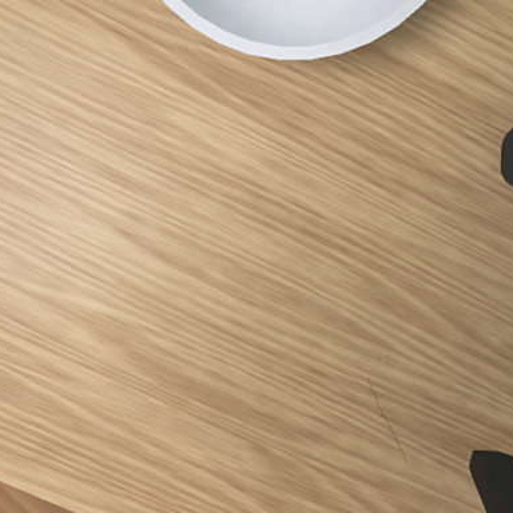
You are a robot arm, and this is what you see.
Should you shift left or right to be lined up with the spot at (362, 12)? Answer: right
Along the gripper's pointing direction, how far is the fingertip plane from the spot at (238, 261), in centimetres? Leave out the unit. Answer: 10
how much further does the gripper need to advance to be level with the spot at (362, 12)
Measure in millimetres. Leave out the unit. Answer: 100
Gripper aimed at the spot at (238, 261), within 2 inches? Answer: Yes
